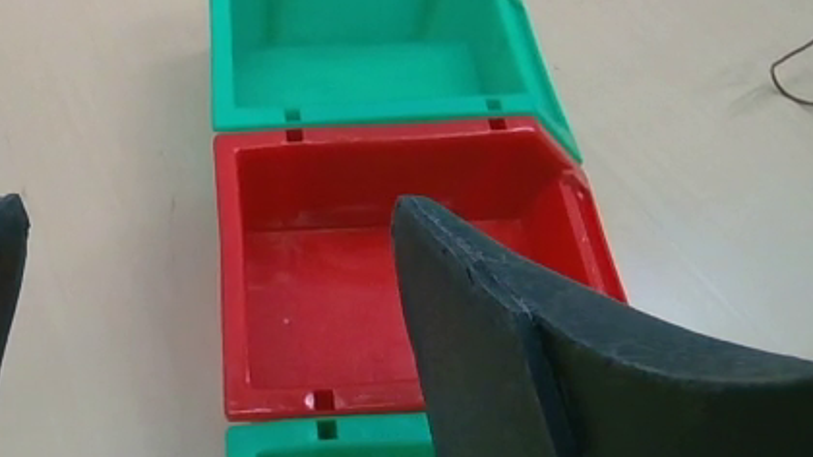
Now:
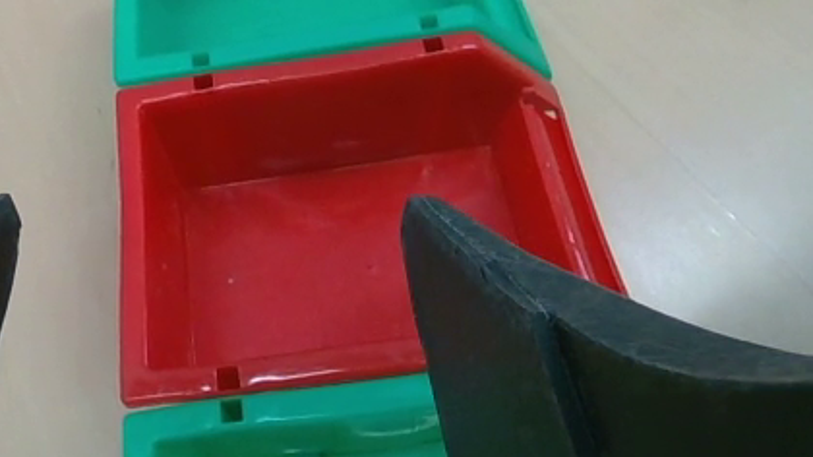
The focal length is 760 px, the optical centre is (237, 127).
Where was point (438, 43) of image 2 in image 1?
[501, 123]
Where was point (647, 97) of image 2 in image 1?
[654, 190]
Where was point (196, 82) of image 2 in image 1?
[288, 135]
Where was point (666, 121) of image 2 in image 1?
[671, 212]
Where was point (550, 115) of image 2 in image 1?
[580, 196]
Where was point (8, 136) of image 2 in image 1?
[72, 167]
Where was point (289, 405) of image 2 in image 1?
[379, 427]
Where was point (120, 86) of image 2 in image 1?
[218, 131]
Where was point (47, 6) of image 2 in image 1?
[111, 51]
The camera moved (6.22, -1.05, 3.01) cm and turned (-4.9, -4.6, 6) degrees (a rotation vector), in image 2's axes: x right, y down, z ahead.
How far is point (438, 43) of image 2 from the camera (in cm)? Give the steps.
In image 1: (501, 123)
Lens distortion: small
Corrected for the turn = (501, 123) rotated by (4.9, 4.6, -6) degrees = (568, 25)
Disparity in x = 568 − 438 = 130 px
Pixels from centre = 568 − 237 = 331 px
Depth = (focal length × move right − pixels from centre × move ahead) / disparity = (760 × 6.22 − 331 × 3.01) / 130 = (4727.2 − 996.31) / 130 = 3730.89 / 130 = 28.7 cm
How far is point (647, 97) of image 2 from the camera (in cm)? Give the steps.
In image 1: (654, 190)
Lens distortion: small
Corrected for the turn = (654, 190) rotated by (4.9, 4.6, -6) degrees = (738, 77)
Disparity in x = 738 − 647 = 91 px
Pixels from centre = 738 − 237 = 501 px
Depth = (focal length × move right − pixels from centre × move ahead) / disparity = (760 × 6.22 − 501 × 3.01) / 91 = (4727.2 − 1508.01) / 91 = 3219.19 / 91 = 35.4 cm
